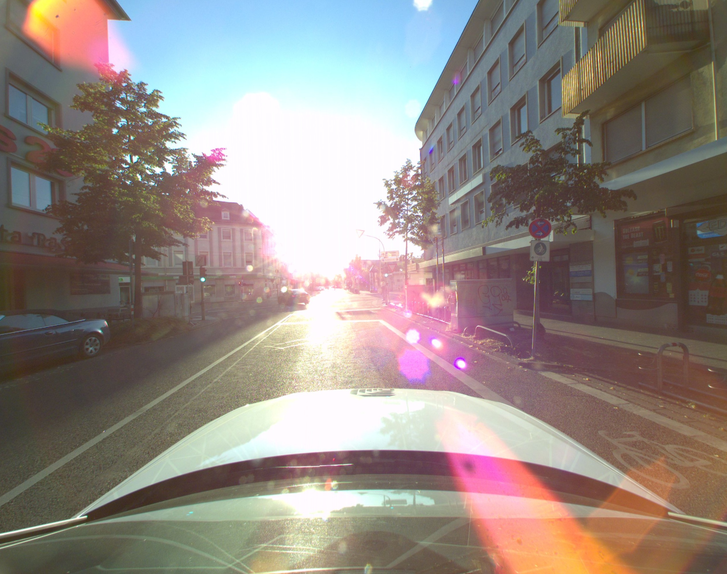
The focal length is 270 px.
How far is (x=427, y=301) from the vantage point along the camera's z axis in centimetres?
1273

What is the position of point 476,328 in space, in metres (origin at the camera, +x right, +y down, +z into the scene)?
(3.54, 1.39, 8.90)

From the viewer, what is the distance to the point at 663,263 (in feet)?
24.5

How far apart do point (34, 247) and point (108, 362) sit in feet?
25.6

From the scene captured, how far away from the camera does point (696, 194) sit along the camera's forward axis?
6688 millimetres

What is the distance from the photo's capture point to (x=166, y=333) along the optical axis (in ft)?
32.8

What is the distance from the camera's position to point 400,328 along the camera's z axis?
1006 centimetres

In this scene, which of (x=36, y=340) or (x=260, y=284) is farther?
(x=260, y=284)

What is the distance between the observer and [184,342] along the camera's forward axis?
8.57 m

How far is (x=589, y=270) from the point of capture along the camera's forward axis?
373 inches

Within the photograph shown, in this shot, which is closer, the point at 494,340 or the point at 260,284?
the point at 494,340

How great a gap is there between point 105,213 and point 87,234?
118 cm

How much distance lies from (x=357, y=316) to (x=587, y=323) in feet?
31.4

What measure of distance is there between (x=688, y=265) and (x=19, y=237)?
67.0ft

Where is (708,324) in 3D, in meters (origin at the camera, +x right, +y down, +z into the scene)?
(8.20, 0.93, 6.57)

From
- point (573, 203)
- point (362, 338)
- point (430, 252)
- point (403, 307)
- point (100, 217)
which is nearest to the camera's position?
point (573, 203)

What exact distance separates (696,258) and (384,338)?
8096 millimetres

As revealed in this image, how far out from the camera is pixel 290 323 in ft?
38.7

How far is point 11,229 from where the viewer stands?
9344mm

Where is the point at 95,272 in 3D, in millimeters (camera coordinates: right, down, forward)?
(-10399, -508, 10368)

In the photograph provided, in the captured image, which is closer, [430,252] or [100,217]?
[100,217]

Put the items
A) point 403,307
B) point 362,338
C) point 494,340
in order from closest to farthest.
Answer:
point 494,340 < point 362,338 < point 403,307

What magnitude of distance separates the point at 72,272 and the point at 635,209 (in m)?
18.3
